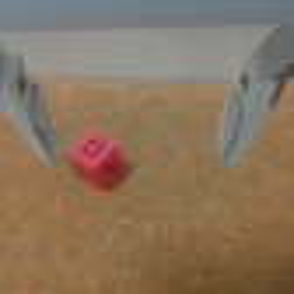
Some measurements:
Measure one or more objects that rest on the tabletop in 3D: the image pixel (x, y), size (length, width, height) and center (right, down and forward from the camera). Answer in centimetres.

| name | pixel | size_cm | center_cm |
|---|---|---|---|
| red letter cube | [99, 162] | [3.6, 3.3, 3.6] | [-4.5, 1.4, 33.7] |

